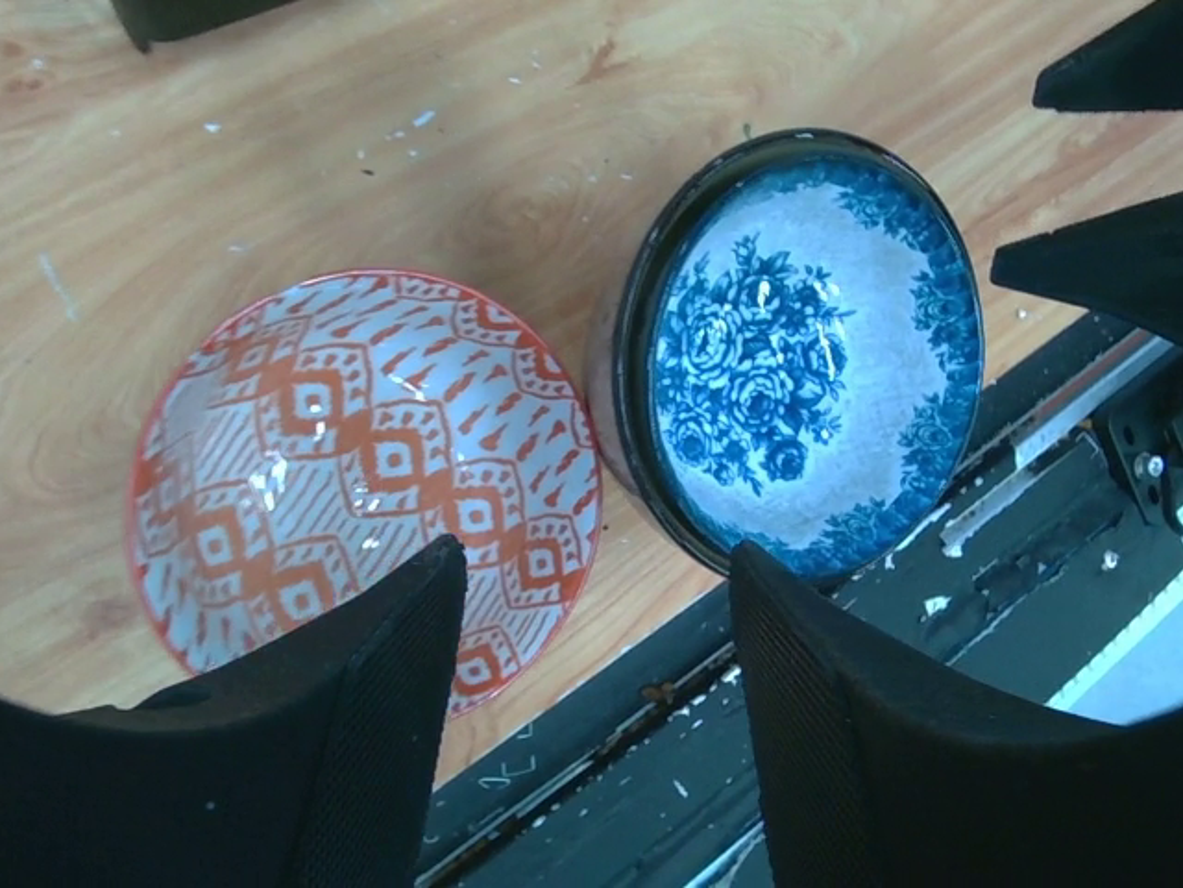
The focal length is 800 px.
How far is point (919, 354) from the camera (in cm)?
25.8
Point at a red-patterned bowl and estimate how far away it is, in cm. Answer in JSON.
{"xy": [355, 481], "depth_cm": 23.9}
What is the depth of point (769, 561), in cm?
13.1
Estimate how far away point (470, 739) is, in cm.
29.6
